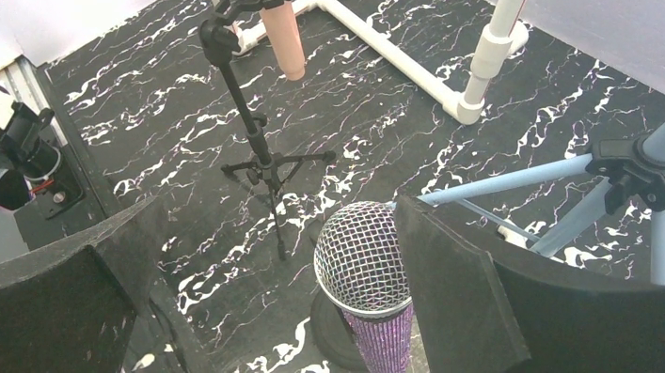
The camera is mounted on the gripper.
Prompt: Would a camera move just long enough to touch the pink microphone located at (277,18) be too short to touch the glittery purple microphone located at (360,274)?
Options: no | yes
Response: no

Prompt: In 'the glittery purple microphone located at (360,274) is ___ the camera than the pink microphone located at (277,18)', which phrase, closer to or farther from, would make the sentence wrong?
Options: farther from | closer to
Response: farther from

